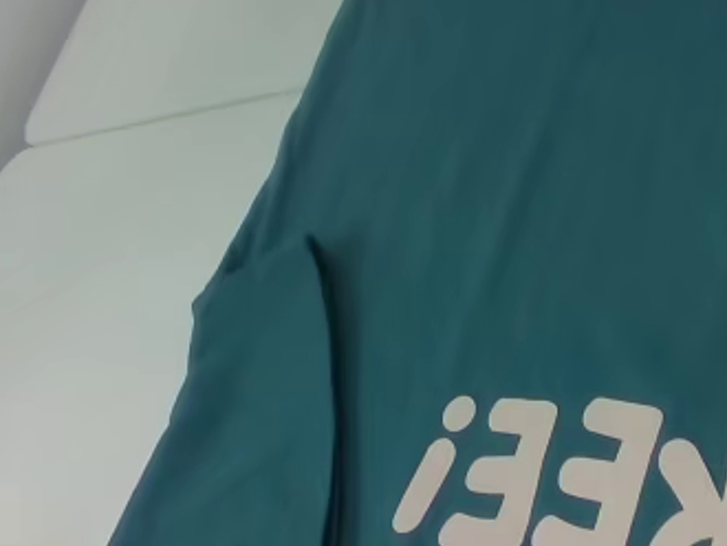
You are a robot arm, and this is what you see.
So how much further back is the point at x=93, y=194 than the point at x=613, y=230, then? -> Around 33.7 cm, I think.
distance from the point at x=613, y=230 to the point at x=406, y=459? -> ~11.0 cm
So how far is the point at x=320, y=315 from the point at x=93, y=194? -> Around 28.4 cm, point to point.
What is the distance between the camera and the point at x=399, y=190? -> Roughly 56.2 cm.
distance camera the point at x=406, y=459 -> The point at x=406, y=459 sits about 48.1 cm away.
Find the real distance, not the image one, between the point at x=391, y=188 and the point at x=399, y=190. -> About 0.6 cm.
